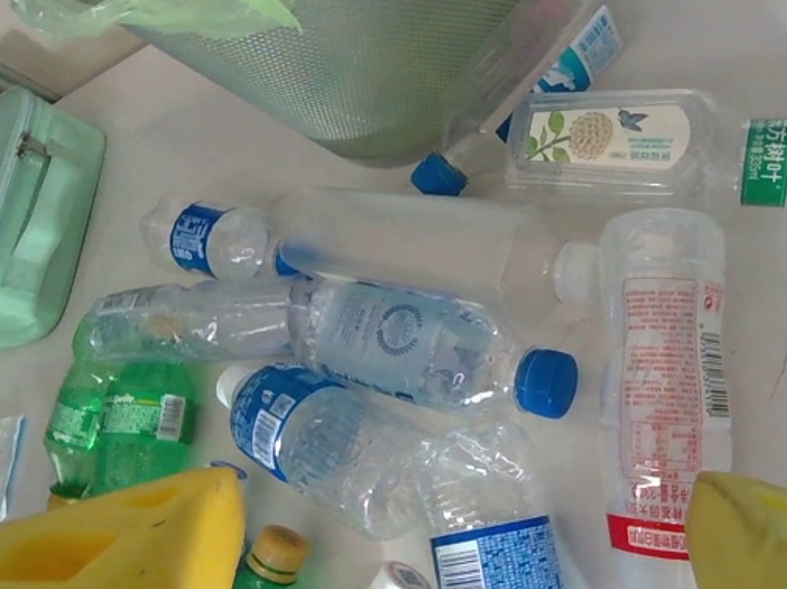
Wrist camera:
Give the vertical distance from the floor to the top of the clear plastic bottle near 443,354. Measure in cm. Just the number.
8.8

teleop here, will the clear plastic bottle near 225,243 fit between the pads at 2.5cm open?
No

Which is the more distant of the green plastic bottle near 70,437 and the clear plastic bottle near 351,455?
green plastic bottle

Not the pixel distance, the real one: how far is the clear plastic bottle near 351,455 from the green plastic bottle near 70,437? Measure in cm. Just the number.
27.8

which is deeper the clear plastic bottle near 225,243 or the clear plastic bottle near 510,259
clear plastic bottle near 225,243

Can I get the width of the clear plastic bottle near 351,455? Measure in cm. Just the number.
5.8

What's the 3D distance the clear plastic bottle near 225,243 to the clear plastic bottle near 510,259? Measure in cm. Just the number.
22.9

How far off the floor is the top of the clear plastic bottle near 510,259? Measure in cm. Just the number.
5.3

